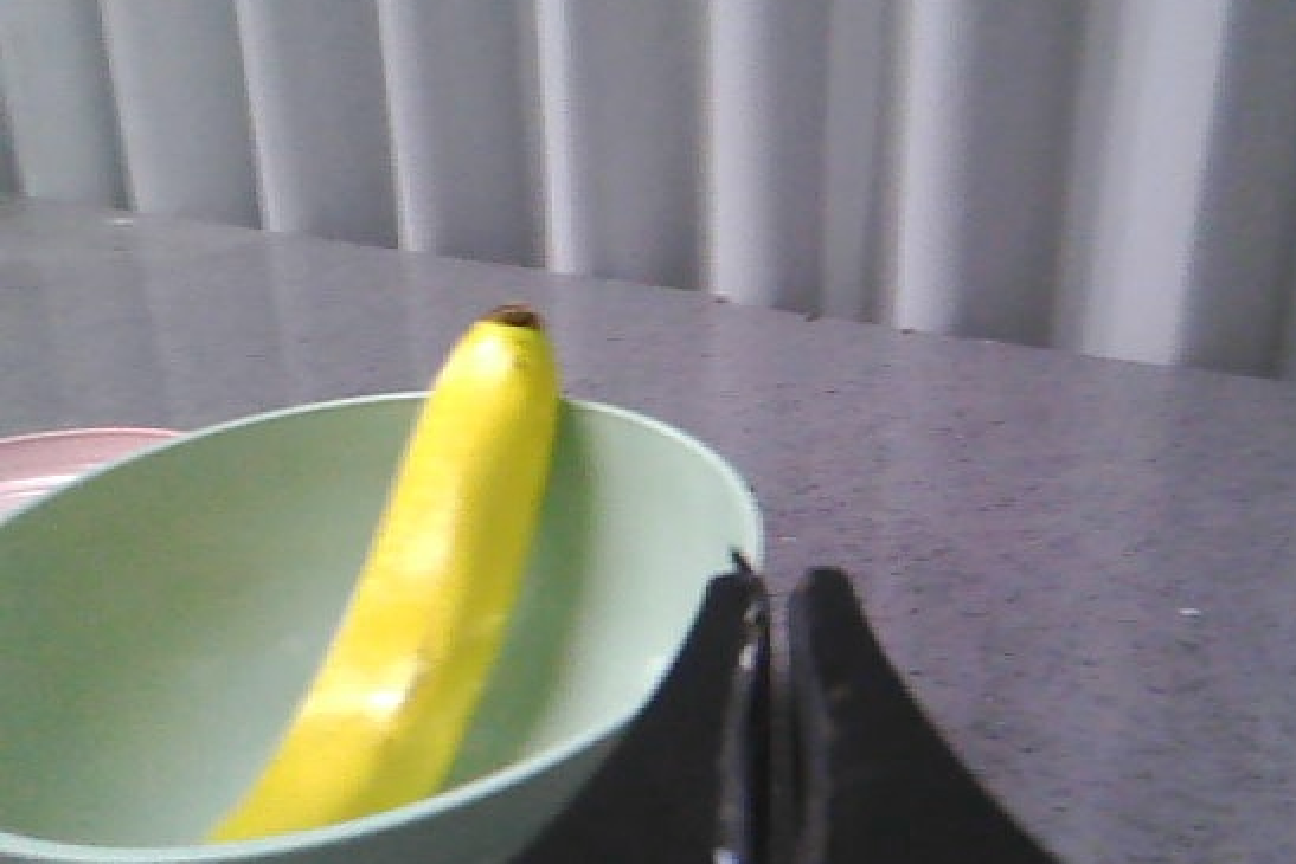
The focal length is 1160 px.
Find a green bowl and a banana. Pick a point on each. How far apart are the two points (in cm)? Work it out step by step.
Green bowl: at (176, 585), depth ~ 33.0 cm
Banana: at (370, 742), depth ~ 27.9 cm
Difference across the image ~ 7.7 cm
Depth difference = 33.0 - 27.9 = 5.1 cm
Total distance = sqrt(difference across the image**2 + depth difference**2) = sqrt(7.7**2 + 5.1**2) = 9.2 cm
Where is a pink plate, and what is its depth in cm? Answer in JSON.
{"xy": [39, 462], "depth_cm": 50.3}
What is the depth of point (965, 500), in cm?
50.1
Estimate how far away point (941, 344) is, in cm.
68.6
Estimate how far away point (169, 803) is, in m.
0.298
